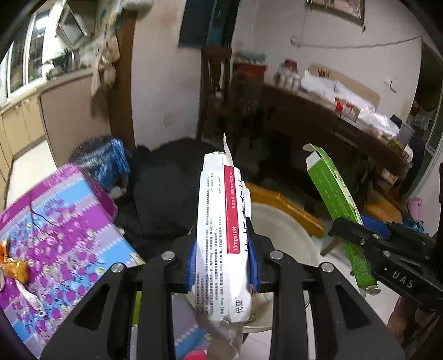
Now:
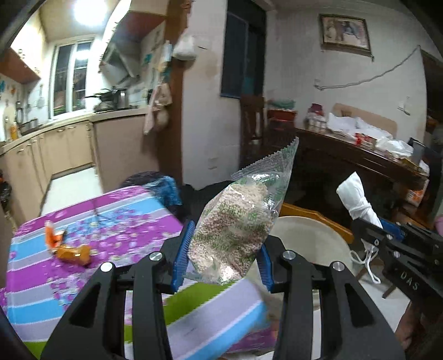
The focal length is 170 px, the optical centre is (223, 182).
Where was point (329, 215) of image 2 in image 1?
[296, 180]
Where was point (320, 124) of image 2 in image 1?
[293, 82]
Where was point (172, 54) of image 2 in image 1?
[123, 4]
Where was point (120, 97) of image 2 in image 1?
[70, 59]
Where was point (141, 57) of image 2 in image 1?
[97, 13]
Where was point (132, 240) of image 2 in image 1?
[59, 244]
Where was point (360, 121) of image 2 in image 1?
[340, 85]
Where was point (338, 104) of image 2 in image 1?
[315, 63]
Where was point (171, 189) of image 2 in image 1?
[119, 155]
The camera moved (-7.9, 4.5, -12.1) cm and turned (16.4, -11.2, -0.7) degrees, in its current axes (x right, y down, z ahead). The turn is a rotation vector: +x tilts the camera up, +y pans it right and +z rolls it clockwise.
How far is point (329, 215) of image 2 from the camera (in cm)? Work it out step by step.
In image 1: (296, 180)
Lens distortion: too large to triangulate
Depth by eye ~ 102.9 cm
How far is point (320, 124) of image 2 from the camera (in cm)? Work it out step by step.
In image 1: (293, 82)
Lens distortion: too large to triangulate
Depth by eye ~ 118.0 cm
